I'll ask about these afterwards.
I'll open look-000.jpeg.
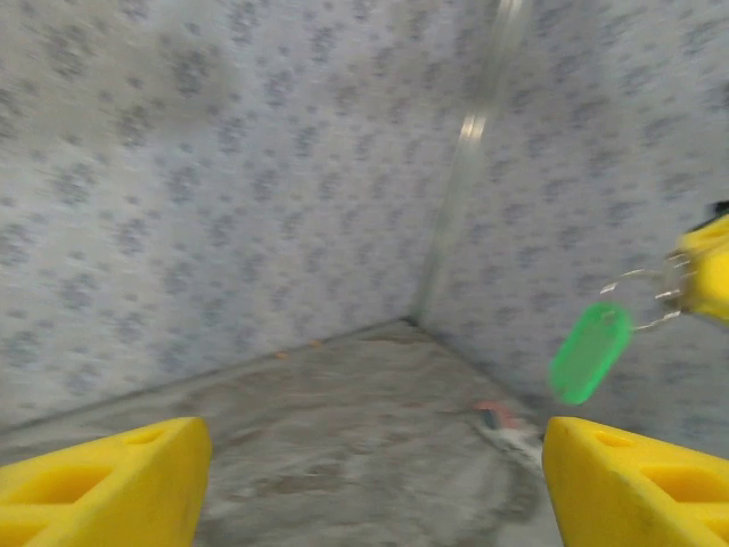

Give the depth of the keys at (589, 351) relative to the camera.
Depth: 183 millimetres.
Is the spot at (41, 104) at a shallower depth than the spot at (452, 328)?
yes
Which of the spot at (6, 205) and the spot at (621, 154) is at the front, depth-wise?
I'd say the spot at (6, 205).
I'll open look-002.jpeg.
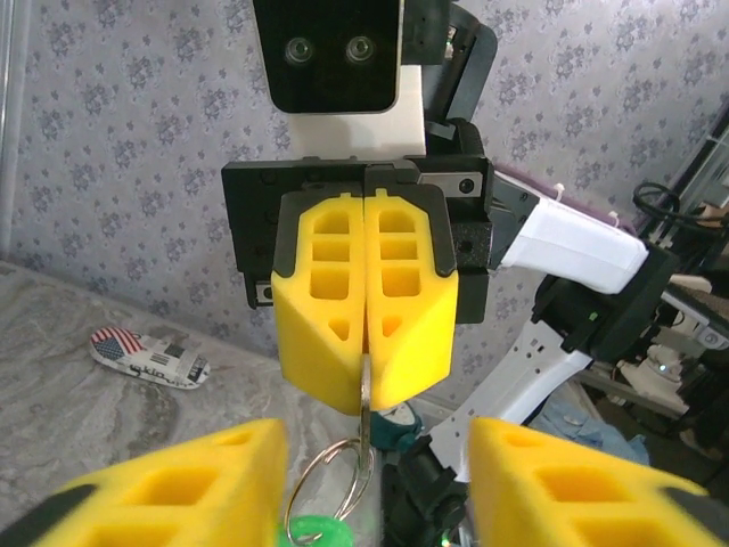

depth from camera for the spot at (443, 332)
121 millimetres, roughly.
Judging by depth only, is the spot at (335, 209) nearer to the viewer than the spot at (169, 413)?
yes
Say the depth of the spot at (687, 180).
Somewhere near 703 millimetres.
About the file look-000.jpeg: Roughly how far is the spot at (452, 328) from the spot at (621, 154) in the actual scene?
473 millimetres
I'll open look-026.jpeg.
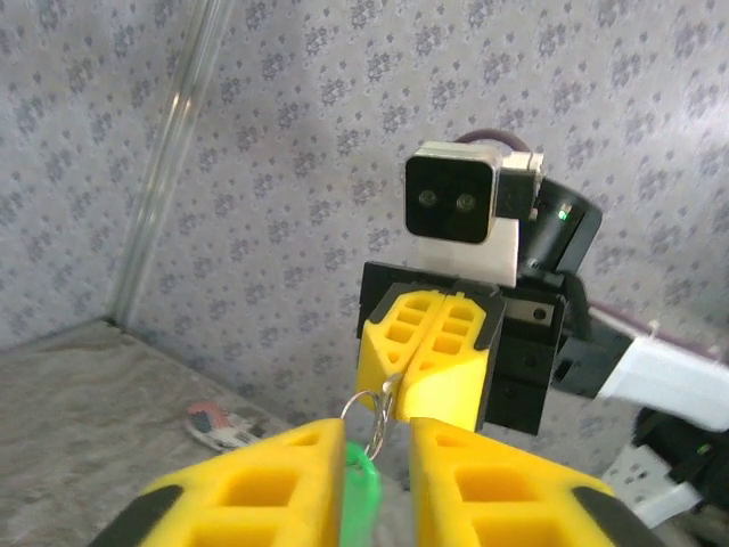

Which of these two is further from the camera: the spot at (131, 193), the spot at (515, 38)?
The spot at (131, 193) lies farther out.
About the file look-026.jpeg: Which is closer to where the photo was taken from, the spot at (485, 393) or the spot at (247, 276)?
the spot at (485, 393)
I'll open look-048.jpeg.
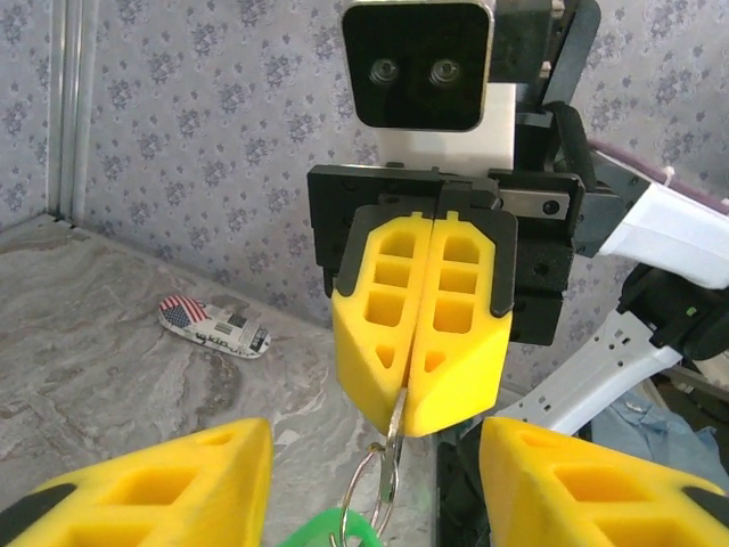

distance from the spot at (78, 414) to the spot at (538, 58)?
That's roughly 568 millimetres.
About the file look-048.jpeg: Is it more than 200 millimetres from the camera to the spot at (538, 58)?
no
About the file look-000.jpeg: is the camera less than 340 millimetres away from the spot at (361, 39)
no
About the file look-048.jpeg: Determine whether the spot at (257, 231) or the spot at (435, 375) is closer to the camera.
The spot at (435, 375), it seems.
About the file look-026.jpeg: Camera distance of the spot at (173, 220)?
Roughly 855 millimetres from the viewpoint.
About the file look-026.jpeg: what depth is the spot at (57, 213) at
Looks like 673 millimetres.
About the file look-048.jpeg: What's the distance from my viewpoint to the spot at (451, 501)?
That's 550 millimetres.
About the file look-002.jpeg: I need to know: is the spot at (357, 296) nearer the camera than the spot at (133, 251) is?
yes
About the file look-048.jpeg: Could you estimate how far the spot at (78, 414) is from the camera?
It's about 495 millimetres away.
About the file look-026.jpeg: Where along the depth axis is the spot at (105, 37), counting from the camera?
Roughly 613 millimetres from the viewpoint.
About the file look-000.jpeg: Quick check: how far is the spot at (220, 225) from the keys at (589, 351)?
My estimate is 531 millimetres.
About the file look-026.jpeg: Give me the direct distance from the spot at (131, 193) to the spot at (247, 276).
I'd say 254 millimetres.
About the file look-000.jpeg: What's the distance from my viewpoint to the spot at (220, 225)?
I'd estimate 613 millimetres.
